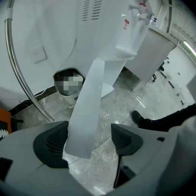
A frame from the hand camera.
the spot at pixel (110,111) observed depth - 54.2 cm
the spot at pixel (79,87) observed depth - 35.9 cm
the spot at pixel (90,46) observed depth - 21.6 cm
